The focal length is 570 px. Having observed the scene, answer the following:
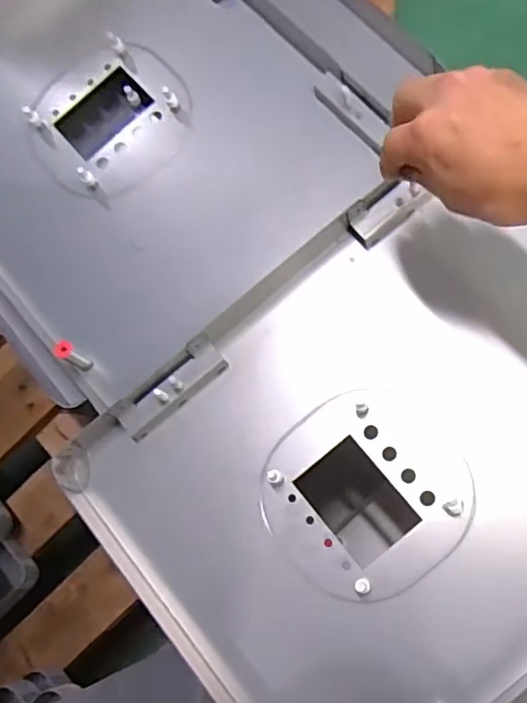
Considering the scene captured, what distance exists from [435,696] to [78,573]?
452mm

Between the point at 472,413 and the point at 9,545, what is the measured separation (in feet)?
1.795

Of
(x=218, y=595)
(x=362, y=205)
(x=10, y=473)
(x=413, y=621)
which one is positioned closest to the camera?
(x=413, y=621)

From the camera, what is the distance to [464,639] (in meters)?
0.355

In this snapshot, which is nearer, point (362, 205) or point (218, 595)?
point (218, 595)

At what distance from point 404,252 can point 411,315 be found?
5.1 cm

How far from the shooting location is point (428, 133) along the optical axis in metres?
0.347

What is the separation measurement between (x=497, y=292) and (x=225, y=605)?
0.325 meters

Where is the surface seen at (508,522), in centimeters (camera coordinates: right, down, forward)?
(17.7, 12.2, 37.7)

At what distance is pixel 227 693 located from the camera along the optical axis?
1.254 feet

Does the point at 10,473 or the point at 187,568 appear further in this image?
the point at 10,473

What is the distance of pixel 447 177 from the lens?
1.157ft

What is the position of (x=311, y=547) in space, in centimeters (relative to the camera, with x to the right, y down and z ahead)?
(3.5, 14.7, 40.6)

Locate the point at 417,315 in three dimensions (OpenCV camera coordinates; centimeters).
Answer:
(12.6, -2.6, 46.6)

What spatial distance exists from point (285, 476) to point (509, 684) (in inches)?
8.78

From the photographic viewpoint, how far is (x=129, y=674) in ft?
1.584

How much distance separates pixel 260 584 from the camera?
16.23 inches

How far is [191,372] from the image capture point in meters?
0.472

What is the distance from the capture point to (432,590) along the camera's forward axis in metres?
0.374

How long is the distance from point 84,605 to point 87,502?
27.4cm

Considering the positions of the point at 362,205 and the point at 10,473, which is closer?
the point at 362,205

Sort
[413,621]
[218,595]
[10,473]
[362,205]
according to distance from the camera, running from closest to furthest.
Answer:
[413,621], [218,595], [362,205], [10,473]

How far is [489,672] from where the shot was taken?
342 mm
